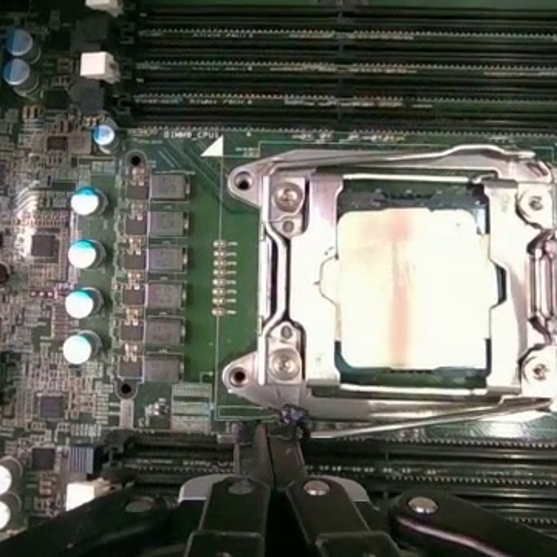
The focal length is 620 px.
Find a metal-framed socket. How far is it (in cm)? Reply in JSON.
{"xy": [280, 294], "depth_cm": 17.2}
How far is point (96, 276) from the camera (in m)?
0.180
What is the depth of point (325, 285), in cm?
17.1
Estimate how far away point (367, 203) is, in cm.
17.7
